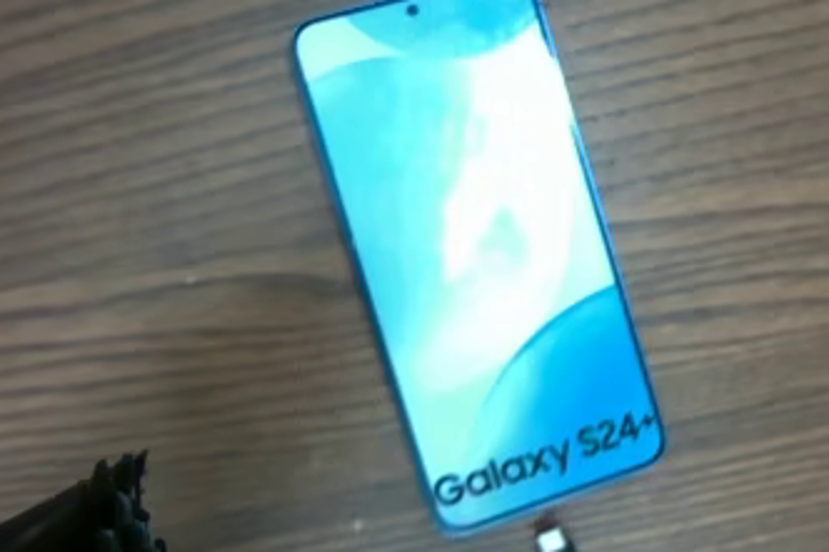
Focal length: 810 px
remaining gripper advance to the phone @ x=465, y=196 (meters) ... 0.153
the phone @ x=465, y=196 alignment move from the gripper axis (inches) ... left 0.8 and down 1.0
